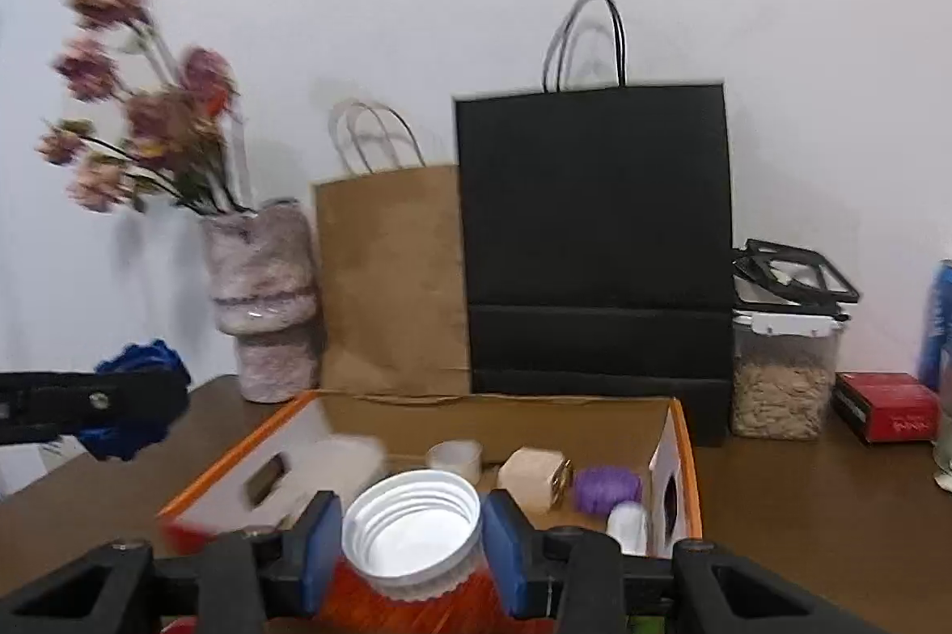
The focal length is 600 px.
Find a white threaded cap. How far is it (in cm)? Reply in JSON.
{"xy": [413, 532], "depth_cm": 13.6}
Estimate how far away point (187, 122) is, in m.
0.565
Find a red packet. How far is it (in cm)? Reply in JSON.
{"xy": [886, 407], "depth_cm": 42.7}
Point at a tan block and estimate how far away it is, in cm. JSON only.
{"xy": [533, 477], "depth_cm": 44.3}
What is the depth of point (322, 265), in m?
0.715
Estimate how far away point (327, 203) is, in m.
0.686
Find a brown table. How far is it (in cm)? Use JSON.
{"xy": [840, 556], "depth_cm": 32.6}
